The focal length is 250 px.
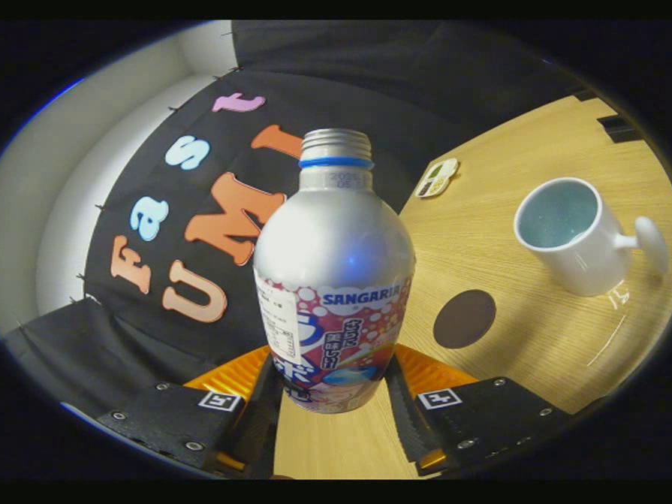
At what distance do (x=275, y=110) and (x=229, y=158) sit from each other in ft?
0.802

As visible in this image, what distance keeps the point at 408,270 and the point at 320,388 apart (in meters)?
0.075

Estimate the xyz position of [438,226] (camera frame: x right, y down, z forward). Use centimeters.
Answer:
(17.4, -5.1, 39.2)

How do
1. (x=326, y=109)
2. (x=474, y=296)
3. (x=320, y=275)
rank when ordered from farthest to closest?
(x=326, y=109) → (x=474, y=296) → (x=320, y=275)

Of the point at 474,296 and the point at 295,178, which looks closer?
the point at 474,296

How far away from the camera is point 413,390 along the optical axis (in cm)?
8.3

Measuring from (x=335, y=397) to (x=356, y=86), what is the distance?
93.2cm

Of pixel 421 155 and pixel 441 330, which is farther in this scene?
pixel 421 155

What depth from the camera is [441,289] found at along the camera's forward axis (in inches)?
11.73

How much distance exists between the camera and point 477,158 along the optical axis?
13.68 inches

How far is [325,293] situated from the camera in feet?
0.252

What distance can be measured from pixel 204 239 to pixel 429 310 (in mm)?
726

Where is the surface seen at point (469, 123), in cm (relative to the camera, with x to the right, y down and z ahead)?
(49.7, -54.2, 68.2)

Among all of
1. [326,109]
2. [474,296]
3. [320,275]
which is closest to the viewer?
[320,275]

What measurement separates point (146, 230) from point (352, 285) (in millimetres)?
959

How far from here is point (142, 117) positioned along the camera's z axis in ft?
2.193

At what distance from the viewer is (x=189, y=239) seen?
2.408ft

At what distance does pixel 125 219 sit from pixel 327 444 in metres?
1.056

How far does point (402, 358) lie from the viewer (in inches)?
4.46

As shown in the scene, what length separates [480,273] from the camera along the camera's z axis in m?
0.237

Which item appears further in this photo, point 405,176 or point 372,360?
point 405,176

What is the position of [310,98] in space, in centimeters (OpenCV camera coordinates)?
(-7.6, -59.9, 67.2)

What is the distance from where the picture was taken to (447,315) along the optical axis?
0.256 meters
